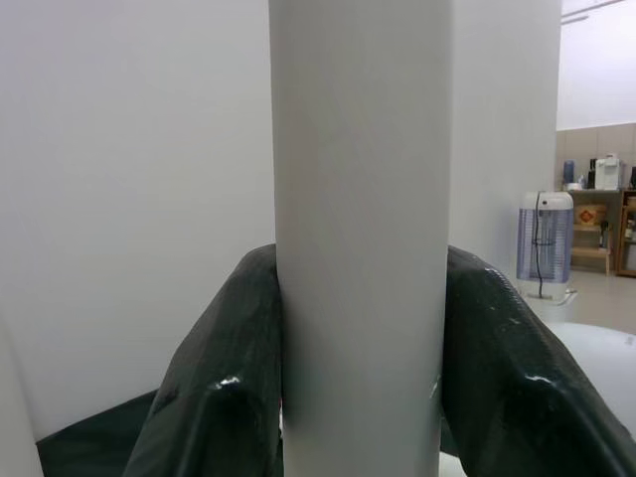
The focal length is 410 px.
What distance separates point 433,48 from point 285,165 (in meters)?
0.03

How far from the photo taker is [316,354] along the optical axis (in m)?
0.07

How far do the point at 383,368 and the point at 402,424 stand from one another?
0.01 meters

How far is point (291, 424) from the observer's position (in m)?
0.08

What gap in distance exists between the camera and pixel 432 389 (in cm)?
7.4

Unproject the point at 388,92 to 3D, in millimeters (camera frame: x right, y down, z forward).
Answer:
(11, -23, 64)

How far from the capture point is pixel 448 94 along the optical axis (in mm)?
70

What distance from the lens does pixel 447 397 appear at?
0.07 metres

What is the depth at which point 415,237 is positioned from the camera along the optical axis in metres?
0.07

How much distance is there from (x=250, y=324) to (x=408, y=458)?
0.132 ft

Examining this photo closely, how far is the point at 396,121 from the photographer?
0.06 metres

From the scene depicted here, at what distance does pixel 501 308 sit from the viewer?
6.5cm

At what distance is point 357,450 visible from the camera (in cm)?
7.3

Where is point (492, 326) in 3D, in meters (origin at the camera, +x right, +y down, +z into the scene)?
(0.027, 0.014, 0.063)

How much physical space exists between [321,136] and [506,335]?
0.137 feet

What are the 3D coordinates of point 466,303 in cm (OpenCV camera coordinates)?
(2.5, 1.1, 6.9)
